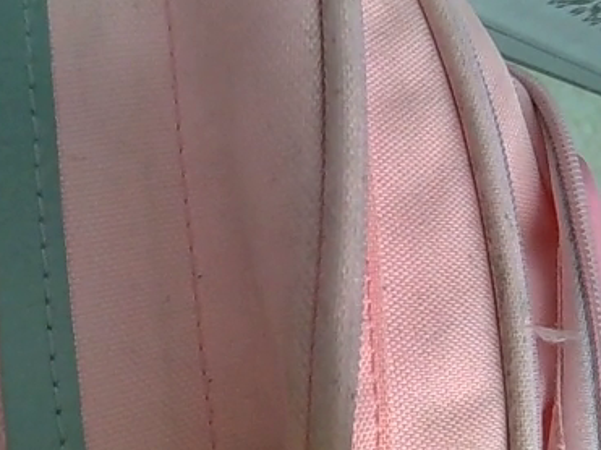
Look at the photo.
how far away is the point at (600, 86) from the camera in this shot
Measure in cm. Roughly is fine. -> The point at (600, 86) is at a depth of 72 cm.
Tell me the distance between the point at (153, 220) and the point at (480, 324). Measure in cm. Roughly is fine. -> The point at (153, 220) and the point at (480, 324) are 6 cm apart.
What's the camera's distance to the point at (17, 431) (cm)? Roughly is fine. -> The range from the camera to the point at (17, 431) is 9 cm.
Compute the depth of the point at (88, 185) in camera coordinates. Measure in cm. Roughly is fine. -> From the lens, the point at (88, 185) is about 10 cm away.
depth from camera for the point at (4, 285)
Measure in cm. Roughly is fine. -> From the look of it, the point at (4, 285) is 10 cm from the camera.
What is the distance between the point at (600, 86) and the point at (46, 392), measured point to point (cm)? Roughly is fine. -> Straight-line distance, the point at (600, 86) to the point at (46, 392): 76 cm.
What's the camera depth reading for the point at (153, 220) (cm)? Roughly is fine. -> In camera coordinates, the point at (153, 220) has a depth of 10 cm.
